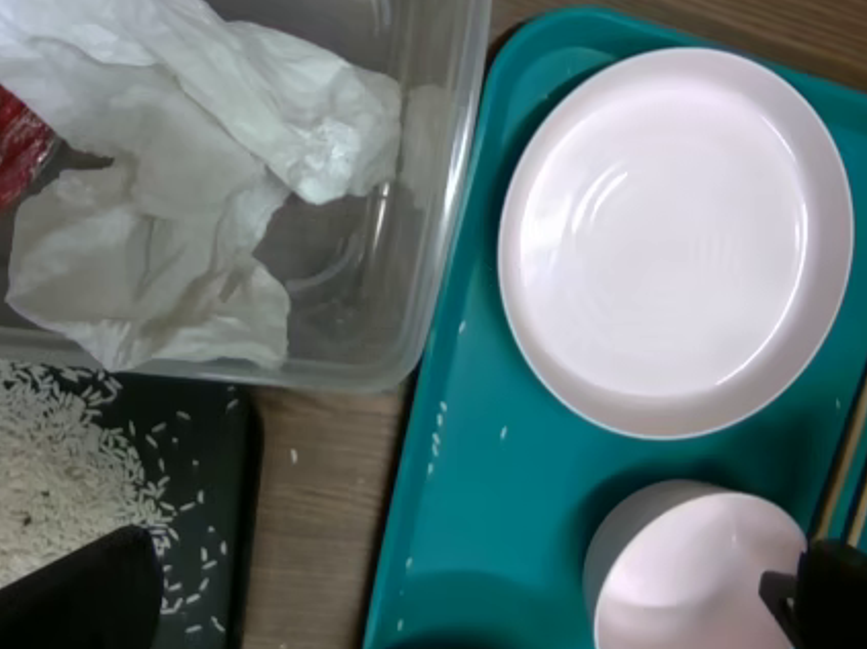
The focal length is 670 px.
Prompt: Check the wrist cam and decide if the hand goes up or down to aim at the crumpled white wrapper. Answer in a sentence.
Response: The answer is up.

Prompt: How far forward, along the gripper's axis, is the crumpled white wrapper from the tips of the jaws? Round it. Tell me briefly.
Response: Something like 16 centimeters.

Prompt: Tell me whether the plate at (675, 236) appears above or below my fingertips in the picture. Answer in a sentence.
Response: In the picture, the plate at (675, 236) is above the fingertips.

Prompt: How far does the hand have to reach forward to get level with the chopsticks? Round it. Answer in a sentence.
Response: I'd say 24 centimeters.

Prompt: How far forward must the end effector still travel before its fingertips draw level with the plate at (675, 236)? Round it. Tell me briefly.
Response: 25 centimeters or so.

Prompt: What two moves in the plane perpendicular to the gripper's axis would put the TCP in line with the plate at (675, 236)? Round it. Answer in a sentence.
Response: Go 10 centimeters right and 3 centimeters down.

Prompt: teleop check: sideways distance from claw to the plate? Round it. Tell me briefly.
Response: 10 centimeters right to line up with the plate.

